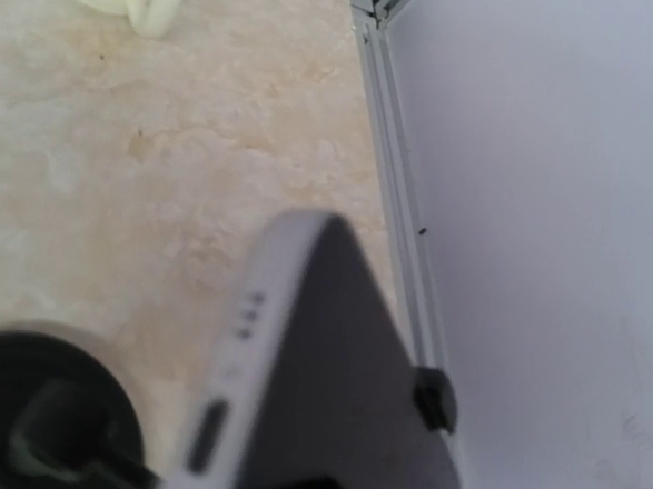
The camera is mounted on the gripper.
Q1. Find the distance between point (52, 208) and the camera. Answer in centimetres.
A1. 27.7 cm

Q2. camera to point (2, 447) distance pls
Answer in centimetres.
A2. 21.0 cm

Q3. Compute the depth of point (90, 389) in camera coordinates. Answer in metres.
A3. 0.241 m

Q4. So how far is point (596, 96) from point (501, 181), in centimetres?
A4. 9.7 cm

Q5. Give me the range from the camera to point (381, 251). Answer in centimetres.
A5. 39.0 cm

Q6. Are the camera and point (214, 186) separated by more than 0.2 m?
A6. yes

